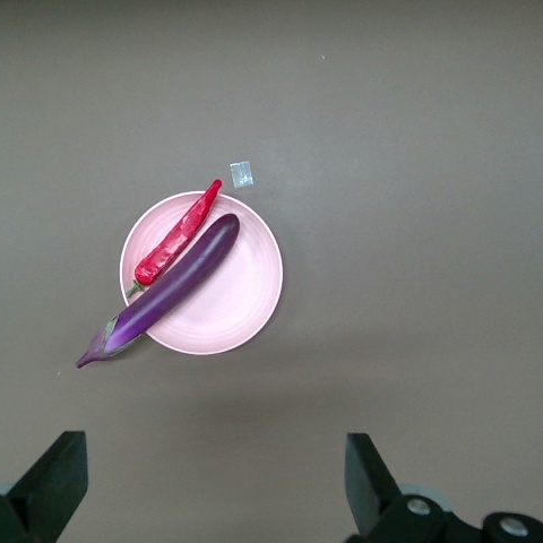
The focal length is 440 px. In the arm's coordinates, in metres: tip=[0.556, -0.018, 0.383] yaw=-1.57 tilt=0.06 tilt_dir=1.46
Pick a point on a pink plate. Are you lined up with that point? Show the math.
Pink plate: at (233, 304)
Spot straight below the gripper: (254, 301)
Error right in the image ≈ -0.026 m
Error up in the image ≈ -0.004 m
Image right, in the arm's axes = (cos(yaw), sin(yaw)) = (cos(-1.57), sin(-1.57)) = (0.001, -1.000)
Image up, in the arm's axes = (-sin(yaw), cos(yaw)) = (1.000, 0.001)
Move = error right × image right + error up × image up = -0.026 × (0.001, -1.000) + (-0.004) × (1.000, 0.001) = (-0.004, 0.026) m
New position = tip + move = (0.556, -0.018) + (-0.004, 0.026) = (0.552, 0.008) m
Distance to move = √((-0.004)² + 0.026²) = 0.026 m
Lined up (within 0.02 m)? 0.026 ≥ 0.02, so no
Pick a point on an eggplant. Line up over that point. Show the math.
Eggplant: at (203, 259)
Spot straight below the gripper: (254, 301)
Error right in the image ≈ -0.056 m
Error up in the image ≈ 0.054 m
Image right, in the arm's axes = (cos(yaw), sin(yaw)) = (cos(-1.57), sin(-1.57)) = (0.001, -1.000)
Image up, in the arm's axes = (-sin(yaw), cos(yaw)) = (1.000, 0.001)
Move = error right × image right + error up × image up = -0.056 × (0.001, -1.000) + 0.054 × (1.000, 0.001) = (0.054, 0.056) m
New position = tip + move = (0.556, -0.018) + (0.054, 0.056) = (0.610, 0.038) m
Distance to move = √(0.054² + 0.056²) = 0.078 m
Lined up before the move (within 0.02 m)? 0.078 ≥ 0.02, so no
